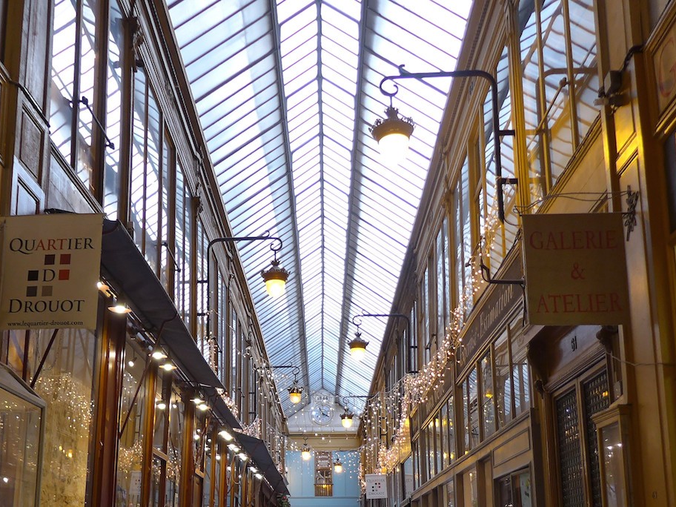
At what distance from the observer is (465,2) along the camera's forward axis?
11.1 meters

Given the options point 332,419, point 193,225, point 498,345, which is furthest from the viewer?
point 332,419

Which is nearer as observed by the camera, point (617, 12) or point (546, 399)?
point (617, 12)

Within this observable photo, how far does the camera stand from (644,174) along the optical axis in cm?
518

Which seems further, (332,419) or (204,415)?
(332,419)

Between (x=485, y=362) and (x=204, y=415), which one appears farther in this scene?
(x=204, y=415)

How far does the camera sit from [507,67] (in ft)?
31.7

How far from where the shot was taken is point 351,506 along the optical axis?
4539 centimetres

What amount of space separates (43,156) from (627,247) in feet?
12.9

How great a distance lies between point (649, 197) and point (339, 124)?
11859 mm

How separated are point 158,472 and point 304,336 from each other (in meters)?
23.6

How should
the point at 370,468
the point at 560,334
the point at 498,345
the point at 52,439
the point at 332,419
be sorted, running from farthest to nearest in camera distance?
the point at 332,419 → the point at 370,468 → the point at 498,345 → the point at 560,334 → the point at 52,439

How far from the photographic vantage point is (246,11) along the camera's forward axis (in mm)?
12242

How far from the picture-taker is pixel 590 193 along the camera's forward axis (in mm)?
5914

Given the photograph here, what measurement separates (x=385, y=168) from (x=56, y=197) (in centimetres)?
1108

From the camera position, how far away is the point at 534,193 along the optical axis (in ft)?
27.3

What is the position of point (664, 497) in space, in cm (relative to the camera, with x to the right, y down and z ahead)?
(180, 134, 485)

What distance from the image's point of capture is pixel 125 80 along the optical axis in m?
9.13

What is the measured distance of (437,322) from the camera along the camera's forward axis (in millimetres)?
15799

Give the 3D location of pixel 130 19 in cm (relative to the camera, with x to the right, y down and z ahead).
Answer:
(-220, -248, 928)

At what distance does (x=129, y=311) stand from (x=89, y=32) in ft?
8.27

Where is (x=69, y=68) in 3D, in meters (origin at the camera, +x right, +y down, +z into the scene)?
(-2.18, -1.50, 7.09)

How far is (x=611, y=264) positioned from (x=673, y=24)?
1538mm
